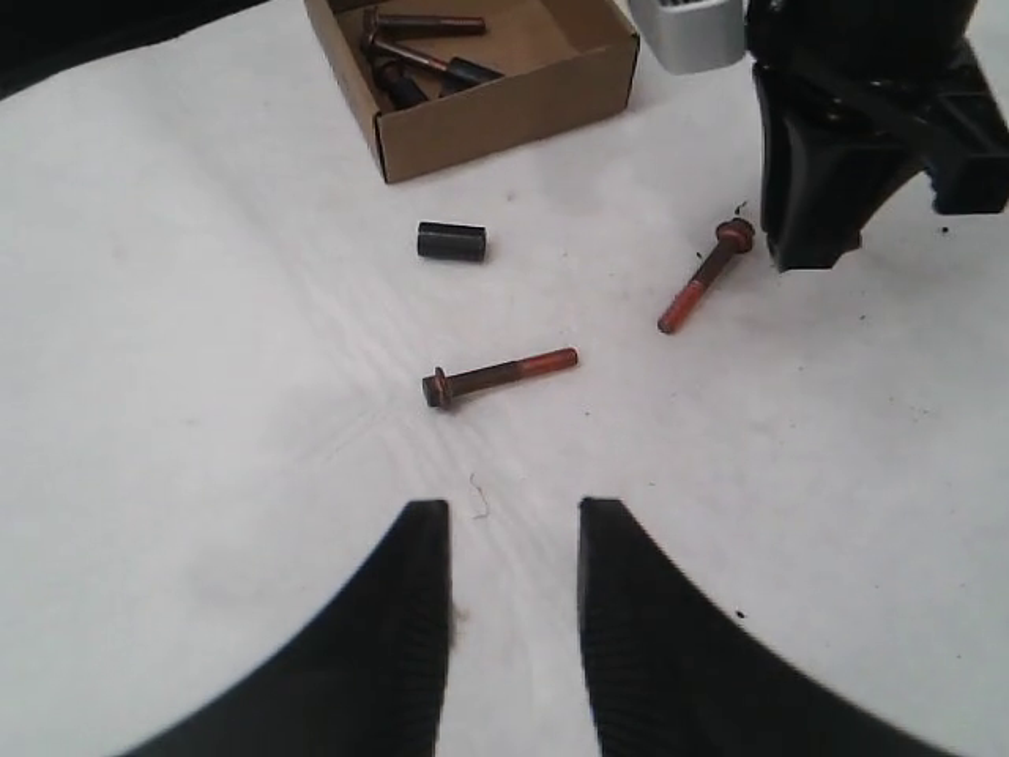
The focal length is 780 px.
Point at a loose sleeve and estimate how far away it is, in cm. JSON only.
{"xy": [453, 240], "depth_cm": 38.8}
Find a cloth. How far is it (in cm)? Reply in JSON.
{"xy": [191, 396], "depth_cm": 35.9}
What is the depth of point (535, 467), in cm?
34.2
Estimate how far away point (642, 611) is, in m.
0.084
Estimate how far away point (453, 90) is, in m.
0.455
